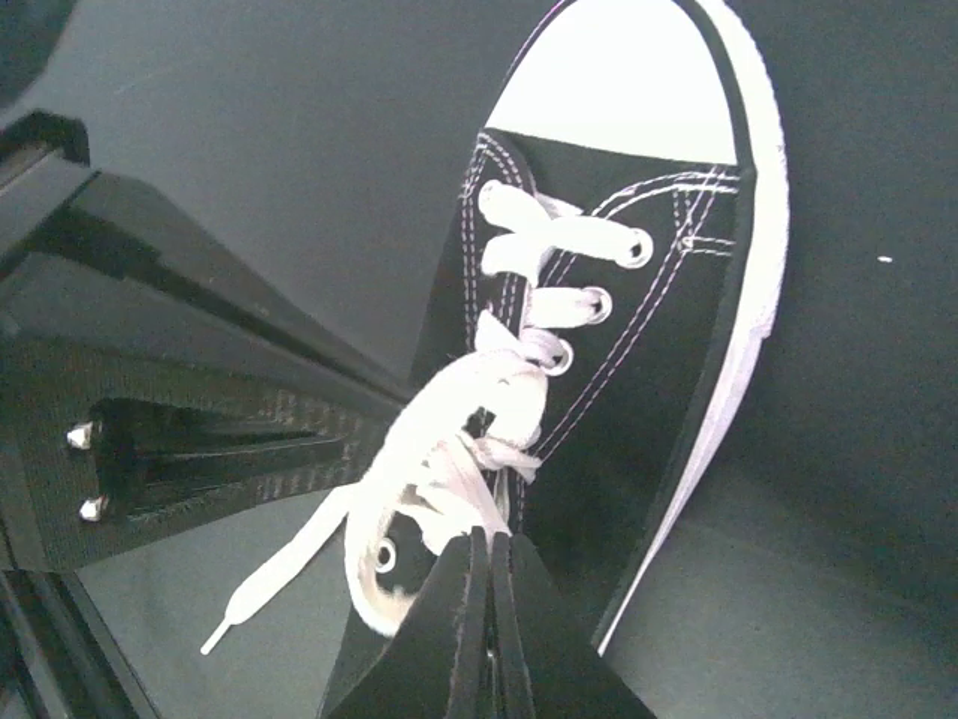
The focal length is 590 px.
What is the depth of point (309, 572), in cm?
20.6
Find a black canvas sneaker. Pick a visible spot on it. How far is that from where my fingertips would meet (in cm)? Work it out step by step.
Where the fingertips would meet: at (490, 565), depth ≈ 9.6 cm
Black canvas sneaker: at (603, 303), depth ≈ 14.5 cm
Ahead = object depth − fingertip depth = 14.5 − 9.6 = 4.9 cm
Right of the fingertips ≈ 3.0 cm
Down from the fingertips ≈ -4.8 cm
Total distance = √(ahead² + right² + down²) = √(4.9² + 3.0² + (-4.8)²) = 7.5 cm
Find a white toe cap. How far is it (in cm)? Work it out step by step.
Location: (617, 75)
Edges: (521, 62), (722, 85)
Size in pixels = √((722 − 521)² + (85 − 62)²) = 202 px
Real size ≈ 5.3 cm
Depth = focal length × real size / size in pixels = 590 × 5.3 / 202 = 15.5 cm
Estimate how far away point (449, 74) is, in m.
0.219
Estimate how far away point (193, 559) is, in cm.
23.2
